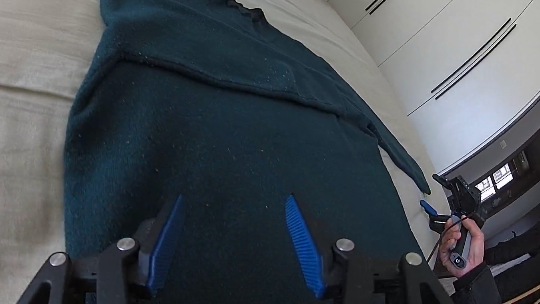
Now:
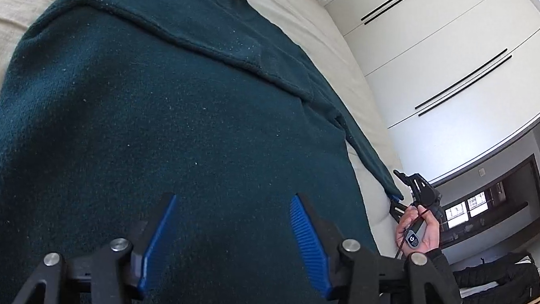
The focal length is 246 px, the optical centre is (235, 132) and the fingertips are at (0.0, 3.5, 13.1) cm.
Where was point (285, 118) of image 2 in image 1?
[327, 140]
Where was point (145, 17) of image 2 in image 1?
[187, 64]
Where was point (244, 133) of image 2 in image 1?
[299, 166]
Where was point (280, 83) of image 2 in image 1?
[316, 104]
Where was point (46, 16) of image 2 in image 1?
[90, 83]
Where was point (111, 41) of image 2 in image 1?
[162, 98]
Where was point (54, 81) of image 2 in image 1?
[122, 158]
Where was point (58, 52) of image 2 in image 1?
[113, 121]
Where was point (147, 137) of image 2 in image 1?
[221, 192]
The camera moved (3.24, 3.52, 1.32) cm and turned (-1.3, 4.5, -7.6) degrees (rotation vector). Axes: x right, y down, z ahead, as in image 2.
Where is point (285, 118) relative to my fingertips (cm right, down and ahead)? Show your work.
Match in image 1: (327, 140)
Lens distortion: small
With the camera's turn undone = (327, 140) rotated by (1.3, -4.5, 7.6) degrees = (304, 145)
Disparity in y = 145 - 118 = 27 px
Pixels from centre = 145 - 132 = 13 px
Depth = (focal length * move down - pixels from centre * move ahead) / disparity = (246 * 3.52 - 13 * 1.32) / 27 = (865.92 - 17.16) / 27 = 848.76 / 27 = 31.4 cm
Right of the camera = (x - centre x) * depth / focal length = (285 - 235) * 31.4 / 246 = 6.4 cm
Down from the camera = (y - centre y) * depth / focal length = (118 - 132) * 31.4 / 246 = -1.8 cm
Offset = (right, down, depth) - fingertips = (6.4, -1.8, 31.4) - (0.0, 3.5, 13.1) = (6.4, -5.3, 18.3) cm
Between the fingers? no
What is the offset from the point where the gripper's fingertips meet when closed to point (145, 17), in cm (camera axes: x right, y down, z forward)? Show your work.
Match in image 1: (187, 64)
Lens distortion: too large to triangulate
Depth: about 20.9 cm
Right of the camera: about -8.7 cm
Down from the camera: about -11.1 cm
Offset = (right, down, depth) - fingertips = (-8.7, -11.1, 20.9) - (0.0, 3.5, 13.1) = (-8.7, -14.6, 7.8) cm
Between the fingers? no
